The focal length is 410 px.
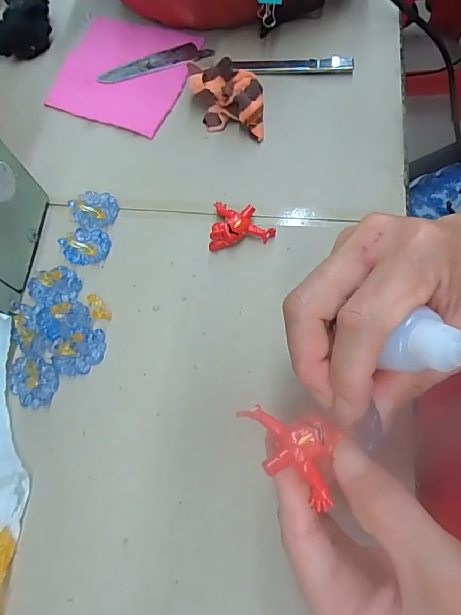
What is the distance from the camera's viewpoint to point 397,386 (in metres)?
0.17

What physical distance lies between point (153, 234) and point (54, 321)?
0.10 m

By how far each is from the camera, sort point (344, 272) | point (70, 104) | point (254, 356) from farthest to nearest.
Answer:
1. point (70, 104)
2. point (254, 356)
3. point (344, 272)

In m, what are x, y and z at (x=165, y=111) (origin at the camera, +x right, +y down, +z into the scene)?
(-0.056, -0.170, 0.360)

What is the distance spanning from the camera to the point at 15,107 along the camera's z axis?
386 millimetres

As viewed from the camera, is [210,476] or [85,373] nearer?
[210,476]

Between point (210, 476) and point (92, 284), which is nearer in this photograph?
point (210, 476)

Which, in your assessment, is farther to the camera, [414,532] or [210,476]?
[210,476]

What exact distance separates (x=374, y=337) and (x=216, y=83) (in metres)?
0.28

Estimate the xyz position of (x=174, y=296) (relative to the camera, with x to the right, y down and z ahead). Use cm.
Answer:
(-4.0, -0.8, 30.0)

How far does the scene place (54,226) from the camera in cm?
32.7

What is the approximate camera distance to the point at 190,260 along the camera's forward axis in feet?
1.02

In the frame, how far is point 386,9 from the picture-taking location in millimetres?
382

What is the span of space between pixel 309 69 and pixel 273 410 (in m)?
0.29

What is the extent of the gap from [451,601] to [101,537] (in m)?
0.19

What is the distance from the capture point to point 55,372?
28.3 cm

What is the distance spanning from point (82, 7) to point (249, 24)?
0.554ft

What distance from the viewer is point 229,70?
1.109 ft

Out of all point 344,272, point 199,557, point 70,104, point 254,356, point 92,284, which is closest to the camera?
point 344,272

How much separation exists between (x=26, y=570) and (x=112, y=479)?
0.07 m

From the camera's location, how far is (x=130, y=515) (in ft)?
0.82

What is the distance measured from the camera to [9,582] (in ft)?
0.79

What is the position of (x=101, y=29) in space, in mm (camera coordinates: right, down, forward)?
(-126, -270, 403)
